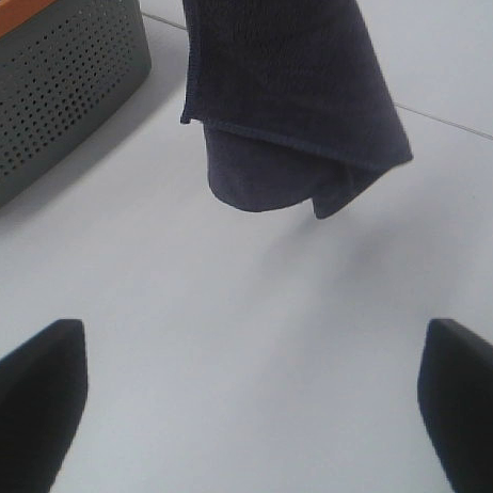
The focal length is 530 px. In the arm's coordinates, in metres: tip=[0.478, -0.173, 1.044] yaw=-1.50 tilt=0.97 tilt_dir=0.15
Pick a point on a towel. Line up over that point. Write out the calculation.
Towel: at (339, 130)
Spot straight below the gripper: below the image
Error right in the image: about 0.043 m
Error up in the image: about 0.189 m
Image right, in the arm's axes = (cos(yaw), sin(yaw)) = (cos(-1.50), sin(-1.50)) = (0.071, -0.997)
Image up, in the arm's axes = (-sin(yaw), cos(yaw)) = (0.997, 0.071)
Move = error right * image right + error up * image up = 0.043 * (0.071, -0.997) + 0.189 * (0.997, 0.071) = (0.191, -0.029) m
Target = tip + move = (0.478, -0.173) + (0.191, -0.029) = (0.669, -0.202) m
Distance to move = sqrt(0.191^2 + (-0.029)^2) = 0.193 m
Lined up already (within 0.02 m)? 0.193 >= 0.02, so no
